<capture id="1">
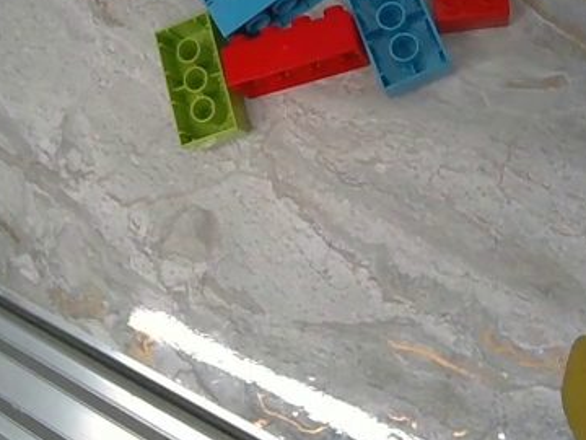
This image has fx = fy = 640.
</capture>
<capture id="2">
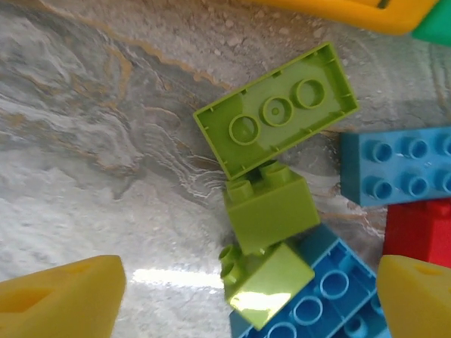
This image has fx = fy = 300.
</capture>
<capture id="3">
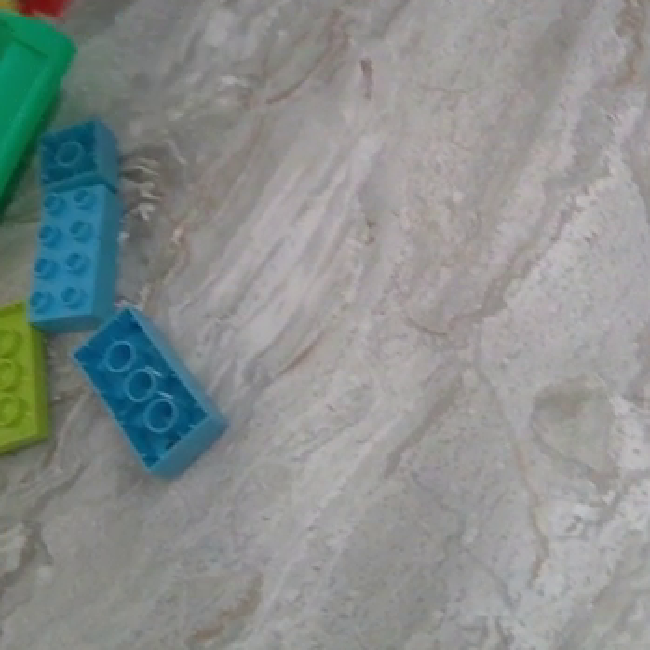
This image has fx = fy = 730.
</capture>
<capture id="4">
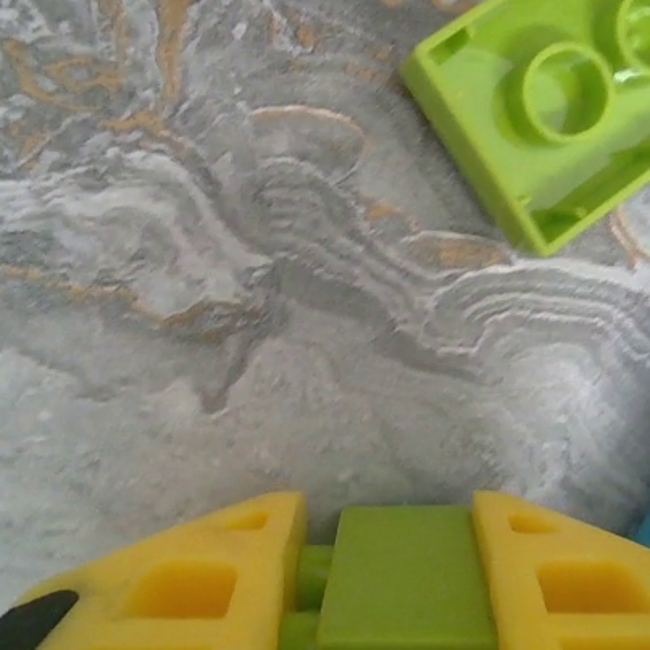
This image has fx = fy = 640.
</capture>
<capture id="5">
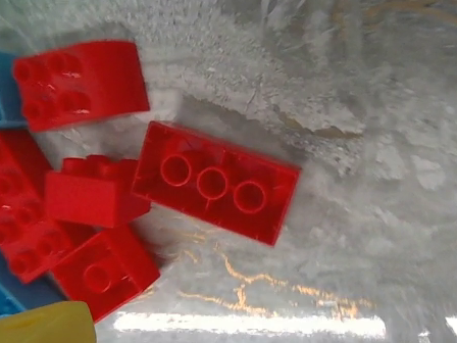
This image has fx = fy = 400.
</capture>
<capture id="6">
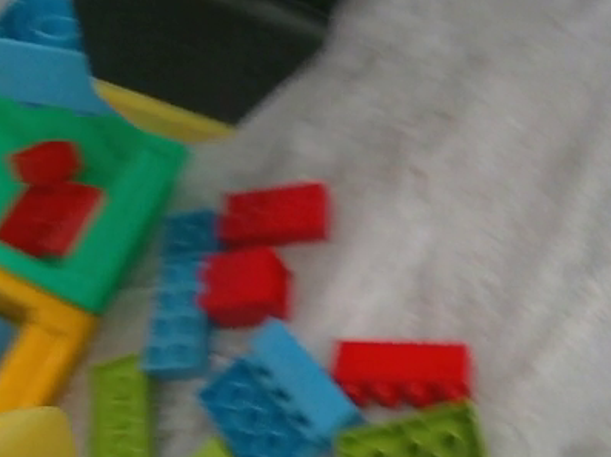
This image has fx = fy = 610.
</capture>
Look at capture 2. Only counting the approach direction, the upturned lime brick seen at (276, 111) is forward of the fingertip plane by 5 cm.
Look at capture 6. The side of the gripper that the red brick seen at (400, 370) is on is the right.
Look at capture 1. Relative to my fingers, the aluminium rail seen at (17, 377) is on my left.
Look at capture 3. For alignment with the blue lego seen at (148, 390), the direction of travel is left.
